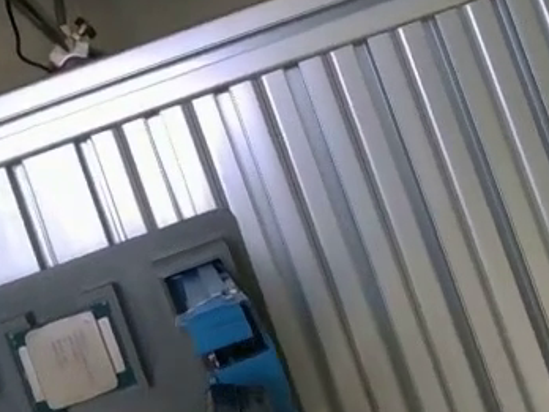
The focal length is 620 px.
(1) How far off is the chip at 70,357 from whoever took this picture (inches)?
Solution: ~12.0 inches.
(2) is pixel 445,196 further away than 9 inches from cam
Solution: Yes.
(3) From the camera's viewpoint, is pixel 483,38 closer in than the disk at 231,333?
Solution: No.
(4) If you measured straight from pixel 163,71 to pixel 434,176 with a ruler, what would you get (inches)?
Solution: ~6.2 inches.
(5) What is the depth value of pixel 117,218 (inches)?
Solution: ~12.8 inches.
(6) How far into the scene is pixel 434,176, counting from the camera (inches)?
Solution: ~13.8 inches.
